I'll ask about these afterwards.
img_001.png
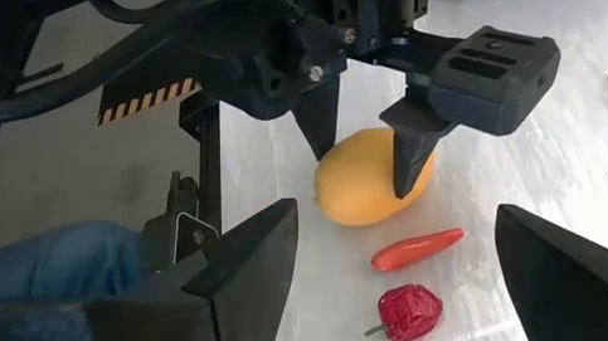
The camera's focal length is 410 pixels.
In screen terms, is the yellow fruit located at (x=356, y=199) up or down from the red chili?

Up

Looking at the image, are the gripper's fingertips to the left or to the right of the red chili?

Left

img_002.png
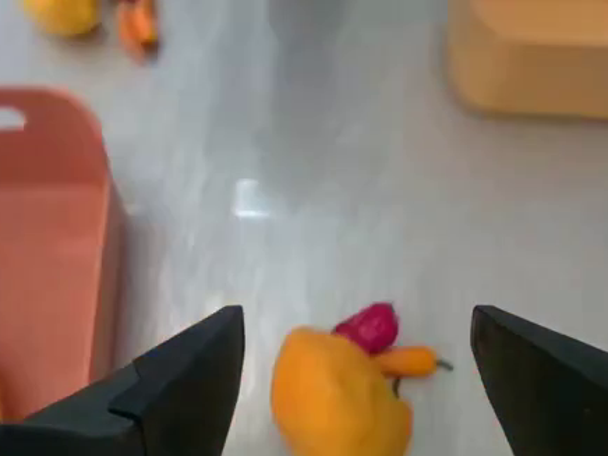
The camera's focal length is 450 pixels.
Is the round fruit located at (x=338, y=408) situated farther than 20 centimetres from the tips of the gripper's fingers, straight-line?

No

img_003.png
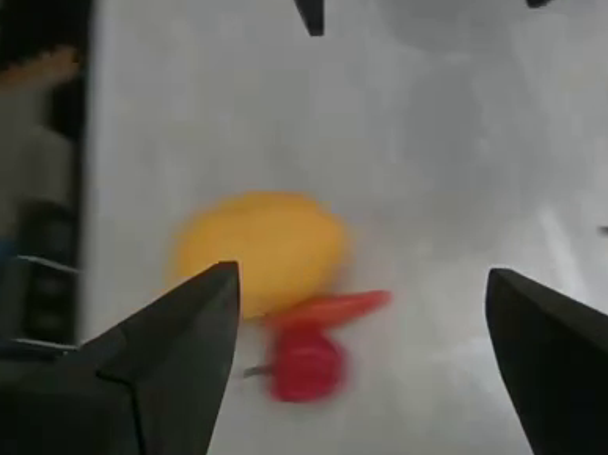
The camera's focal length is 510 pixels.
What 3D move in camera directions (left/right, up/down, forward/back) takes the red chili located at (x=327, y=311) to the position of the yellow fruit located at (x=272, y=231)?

2.3 centimetres to the left; 3.8 centimetres up; 2.2 centimetres back

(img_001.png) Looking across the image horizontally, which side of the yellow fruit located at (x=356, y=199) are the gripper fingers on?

Right

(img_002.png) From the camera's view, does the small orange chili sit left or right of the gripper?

Right

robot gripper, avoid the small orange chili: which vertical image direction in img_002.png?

Up

